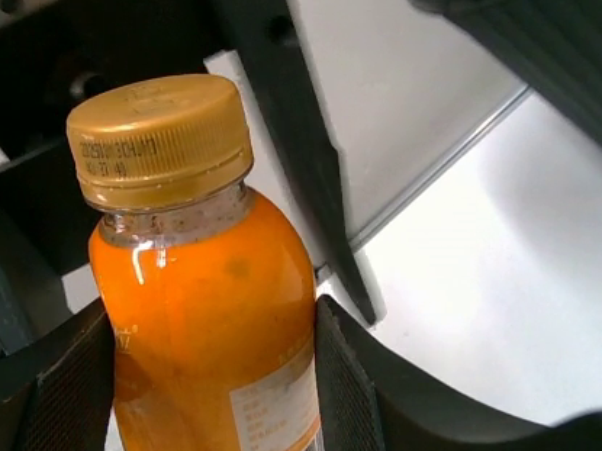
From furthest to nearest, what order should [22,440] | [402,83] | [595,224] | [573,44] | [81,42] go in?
[402,83], [595,224], [573,44], [81,42], [22,440]

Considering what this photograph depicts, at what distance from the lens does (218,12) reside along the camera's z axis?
14.7 cm

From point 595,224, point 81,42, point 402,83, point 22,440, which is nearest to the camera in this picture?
point 22,440

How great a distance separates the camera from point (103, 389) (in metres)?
0.116

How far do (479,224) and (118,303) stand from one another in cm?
53.6

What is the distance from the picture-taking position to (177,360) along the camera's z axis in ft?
0.391

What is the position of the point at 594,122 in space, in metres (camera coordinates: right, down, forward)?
(0.208, -0.073, 0.427)

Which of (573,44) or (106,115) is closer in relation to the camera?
(106,115)

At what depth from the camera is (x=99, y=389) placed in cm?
11.2

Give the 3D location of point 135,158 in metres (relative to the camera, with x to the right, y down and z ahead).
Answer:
(-0.032, -0.013, 0.108)

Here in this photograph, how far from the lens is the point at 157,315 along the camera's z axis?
0.118 metres

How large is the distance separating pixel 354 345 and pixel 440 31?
630 millimetres

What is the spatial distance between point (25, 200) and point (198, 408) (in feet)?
0.279

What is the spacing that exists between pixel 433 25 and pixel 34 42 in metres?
0.582

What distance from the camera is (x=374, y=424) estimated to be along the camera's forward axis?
0.250ft

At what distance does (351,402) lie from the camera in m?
0.092

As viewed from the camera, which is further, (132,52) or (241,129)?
(132,52)

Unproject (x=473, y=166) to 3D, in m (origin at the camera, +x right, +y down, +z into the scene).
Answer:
(0.190, -0.066, 0.655)

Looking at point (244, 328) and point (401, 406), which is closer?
point (401, 406)

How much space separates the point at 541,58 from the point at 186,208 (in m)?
0.320

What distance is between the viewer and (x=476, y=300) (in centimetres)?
56.2

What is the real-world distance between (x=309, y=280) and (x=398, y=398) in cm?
5.7

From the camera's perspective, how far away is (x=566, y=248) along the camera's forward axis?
1.703 feet
